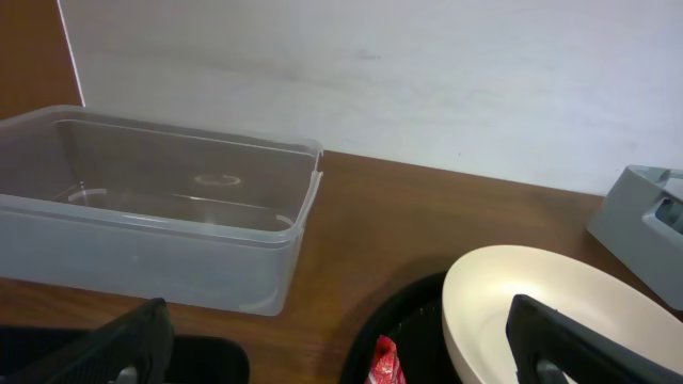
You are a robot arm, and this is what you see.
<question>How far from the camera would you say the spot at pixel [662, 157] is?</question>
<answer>Estimated at 56.2 centimetres.</answer>
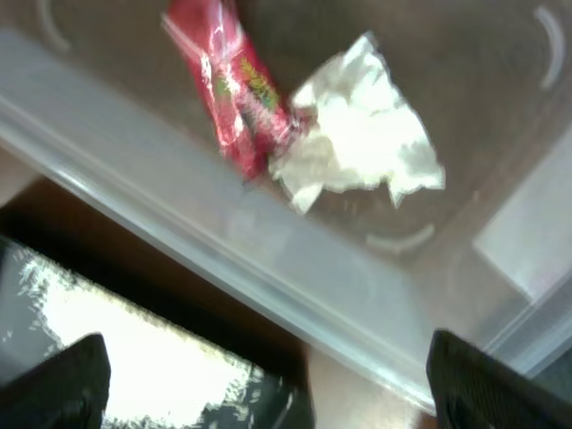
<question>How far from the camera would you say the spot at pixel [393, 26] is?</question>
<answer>Estimated at 20.3 centimetres.</answer>
